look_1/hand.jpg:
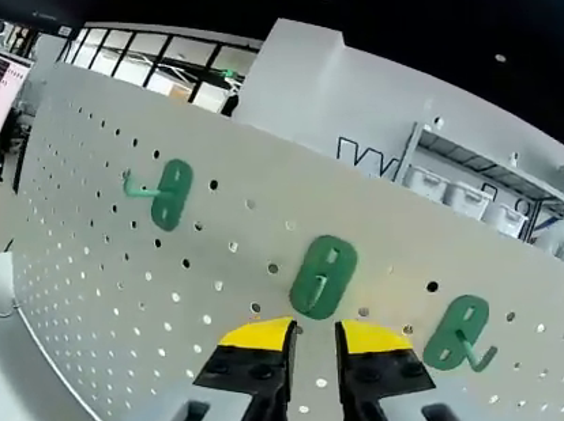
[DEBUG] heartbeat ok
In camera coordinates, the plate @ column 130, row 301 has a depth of 18.6 cm.
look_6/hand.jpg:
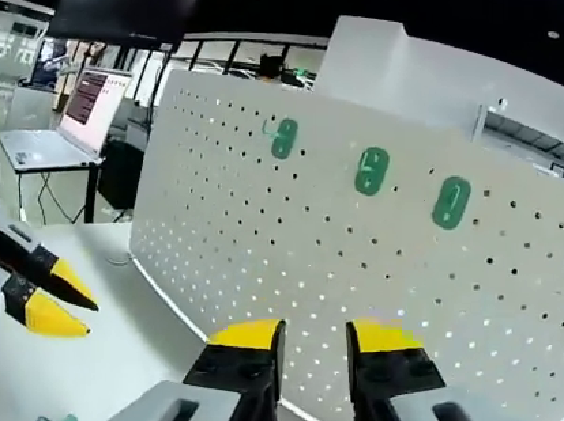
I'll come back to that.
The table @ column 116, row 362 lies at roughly 28.8 cm from the camera.
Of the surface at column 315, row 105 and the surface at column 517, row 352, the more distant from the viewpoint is the surface at column 315, row 105.
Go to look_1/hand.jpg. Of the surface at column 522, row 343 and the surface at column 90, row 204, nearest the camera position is the surface at column 522, row 343.
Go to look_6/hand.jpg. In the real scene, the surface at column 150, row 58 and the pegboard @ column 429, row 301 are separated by 584.2 cm, point to point.
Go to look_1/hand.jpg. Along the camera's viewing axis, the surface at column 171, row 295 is 17.2 cm out.
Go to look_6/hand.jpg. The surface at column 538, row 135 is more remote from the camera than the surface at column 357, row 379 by 140.9 cm.
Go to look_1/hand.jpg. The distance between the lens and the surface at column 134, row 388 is 19.3 cm.
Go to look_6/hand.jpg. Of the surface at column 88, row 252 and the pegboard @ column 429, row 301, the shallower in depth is the pegboard @ column 429, row 301.
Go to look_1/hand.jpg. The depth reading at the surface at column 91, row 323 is 20.7 cm.
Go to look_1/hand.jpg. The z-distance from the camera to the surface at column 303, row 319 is 14.4 cm.
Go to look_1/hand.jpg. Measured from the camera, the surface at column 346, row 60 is 256.3 cm away.
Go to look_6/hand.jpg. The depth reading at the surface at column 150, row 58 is 452.2 cm.
